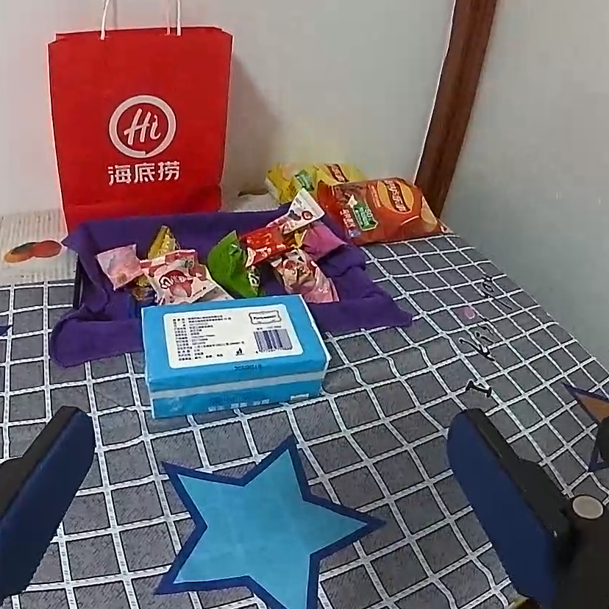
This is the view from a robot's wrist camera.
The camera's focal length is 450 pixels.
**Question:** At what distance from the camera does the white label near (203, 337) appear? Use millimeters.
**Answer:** 380 mm

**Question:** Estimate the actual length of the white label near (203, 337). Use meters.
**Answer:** 0.112 m

